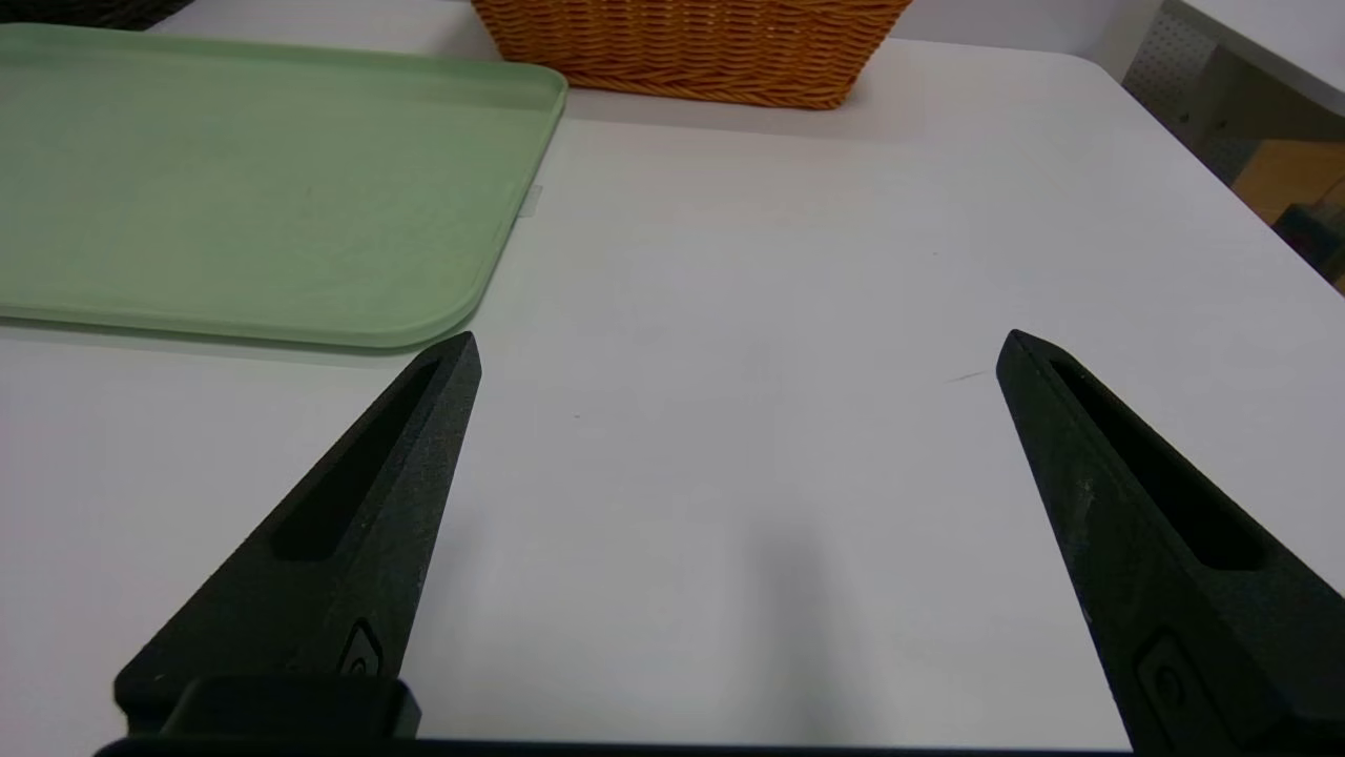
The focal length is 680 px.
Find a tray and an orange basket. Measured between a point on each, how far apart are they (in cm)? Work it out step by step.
Tray: at (242, 190), depth ≈ 33.0 cm
Orange basket: at (695, 48), depth ≈ 41.2 cm
Gap across the image ≈ 24.8 cm
Depth gap = 41.2 - 33.0 = 8.2 cm
Distance = √(gap across the image² + depth gap²) = √(24.8² + 8.2²) = 26.1 cm
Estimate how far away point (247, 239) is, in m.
0.302
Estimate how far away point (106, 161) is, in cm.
34.1
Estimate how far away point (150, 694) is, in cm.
5.8
